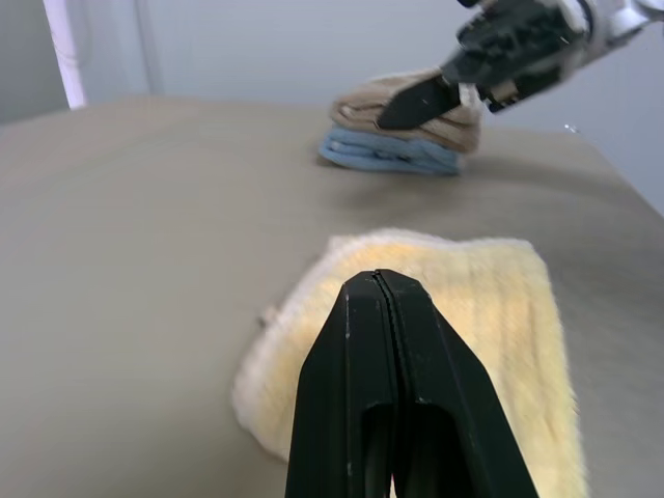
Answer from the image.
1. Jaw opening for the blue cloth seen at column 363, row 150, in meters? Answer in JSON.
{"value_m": 0.035}
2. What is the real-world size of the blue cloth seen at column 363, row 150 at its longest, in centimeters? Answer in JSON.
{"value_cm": 13.8}
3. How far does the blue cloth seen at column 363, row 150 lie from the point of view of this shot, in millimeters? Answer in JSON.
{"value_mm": 412}
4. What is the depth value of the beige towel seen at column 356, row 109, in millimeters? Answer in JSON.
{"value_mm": 399}
